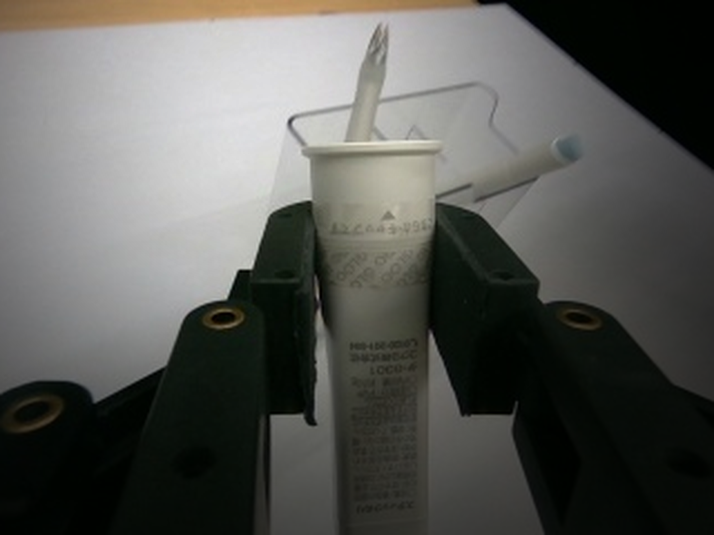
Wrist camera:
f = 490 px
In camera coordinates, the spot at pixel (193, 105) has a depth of 34.2 centimetres.
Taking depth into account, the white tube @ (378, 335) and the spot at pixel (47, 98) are 32.4 centimetres apart.
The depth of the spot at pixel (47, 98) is 30.7 centimetres.
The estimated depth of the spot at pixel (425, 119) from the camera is 26.0 centimetres.
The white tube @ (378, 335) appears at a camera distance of 9.0 centimetres.
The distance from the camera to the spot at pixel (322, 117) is 21.0 centimetres.
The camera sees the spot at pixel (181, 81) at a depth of 35.6 centimetres.
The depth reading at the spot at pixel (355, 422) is 9.3 centimetres.
